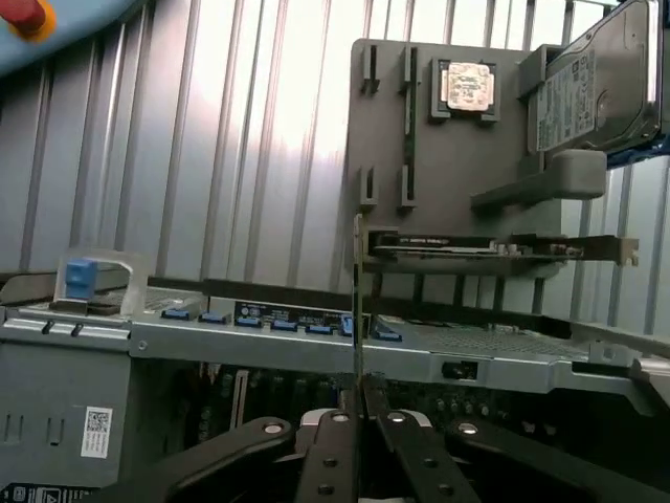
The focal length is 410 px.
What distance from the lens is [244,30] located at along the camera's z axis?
38.0cm

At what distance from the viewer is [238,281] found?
0.370 m

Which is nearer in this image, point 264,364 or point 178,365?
point 264,364

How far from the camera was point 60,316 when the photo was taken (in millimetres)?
206

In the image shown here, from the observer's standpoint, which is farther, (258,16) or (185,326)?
(258,16)

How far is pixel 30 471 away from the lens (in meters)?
0.208

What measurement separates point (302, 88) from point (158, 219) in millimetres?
178

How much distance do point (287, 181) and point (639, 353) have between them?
0.294 m

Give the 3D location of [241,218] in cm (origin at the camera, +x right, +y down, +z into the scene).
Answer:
(-8.4, -3.5, 37.6)

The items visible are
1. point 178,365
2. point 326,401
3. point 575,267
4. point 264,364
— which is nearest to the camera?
point 264,364

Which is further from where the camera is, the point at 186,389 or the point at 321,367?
the point at 186,389

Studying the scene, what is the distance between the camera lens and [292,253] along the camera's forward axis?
37.9 centimetres

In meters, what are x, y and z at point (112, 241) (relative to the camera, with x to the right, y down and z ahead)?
(-0.198, -0.013, 0.367)

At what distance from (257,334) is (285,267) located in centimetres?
16.9

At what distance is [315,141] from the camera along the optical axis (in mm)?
383

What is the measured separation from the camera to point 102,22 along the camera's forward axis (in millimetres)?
335

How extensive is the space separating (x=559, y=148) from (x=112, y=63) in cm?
39.7

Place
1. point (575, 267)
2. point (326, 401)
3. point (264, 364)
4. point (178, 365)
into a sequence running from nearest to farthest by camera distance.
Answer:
point (264, 364)
point (178, 365)
point (326, 401)
point (575, 267)

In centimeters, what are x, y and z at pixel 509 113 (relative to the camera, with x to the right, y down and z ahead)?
(16.7, -13.6, 39.1)

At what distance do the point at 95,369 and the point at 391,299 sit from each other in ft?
0.817

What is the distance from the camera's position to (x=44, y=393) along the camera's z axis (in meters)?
0.208

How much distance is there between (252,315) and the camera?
0.356 m

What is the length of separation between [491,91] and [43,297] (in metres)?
0.385
